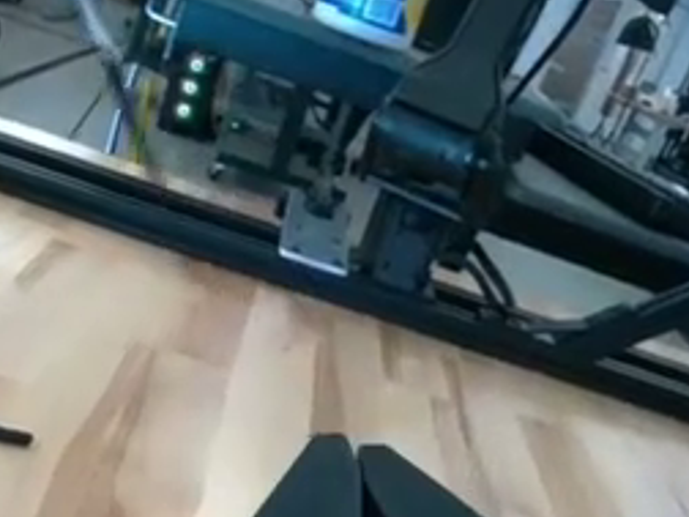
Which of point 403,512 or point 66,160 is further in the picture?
point 66,160

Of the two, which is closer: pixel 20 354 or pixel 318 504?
pixel 318 504

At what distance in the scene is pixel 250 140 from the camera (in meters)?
3.498

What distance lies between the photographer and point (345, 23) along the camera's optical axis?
2.959 feet

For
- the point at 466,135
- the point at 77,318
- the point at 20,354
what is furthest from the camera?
the point at 466,135

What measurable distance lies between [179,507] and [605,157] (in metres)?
0.822

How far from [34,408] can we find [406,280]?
1.032 feet

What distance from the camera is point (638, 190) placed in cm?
97.5

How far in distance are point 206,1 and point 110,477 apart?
2.172 ft

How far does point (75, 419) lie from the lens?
1.219 feet

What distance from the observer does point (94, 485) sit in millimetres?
334

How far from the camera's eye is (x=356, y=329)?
1.914ft

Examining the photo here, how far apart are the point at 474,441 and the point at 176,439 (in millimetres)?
182

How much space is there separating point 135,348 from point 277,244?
201 millimetres

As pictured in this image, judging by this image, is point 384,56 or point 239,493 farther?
point 384,56

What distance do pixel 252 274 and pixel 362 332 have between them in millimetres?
85

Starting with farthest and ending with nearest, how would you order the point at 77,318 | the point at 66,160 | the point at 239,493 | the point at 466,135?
1. the point at 66,160
2. the point at 466,135
3. the point at 77,318
4. the point at 239,493

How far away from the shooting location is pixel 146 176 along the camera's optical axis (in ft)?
2.259

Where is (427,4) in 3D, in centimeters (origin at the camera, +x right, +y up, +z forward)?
(7.8, 24.4, 88.4)

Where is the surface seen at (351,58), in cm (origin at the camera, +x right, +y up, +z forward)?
(0.4, 19.0, 87.1)

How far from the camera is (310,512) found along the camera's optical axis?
82 mm

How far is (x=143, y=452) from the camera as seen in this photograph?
36.8cm

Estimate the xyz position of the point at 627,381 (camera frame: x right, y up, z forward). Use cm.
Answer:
(19.9, -8.8, 63.6)
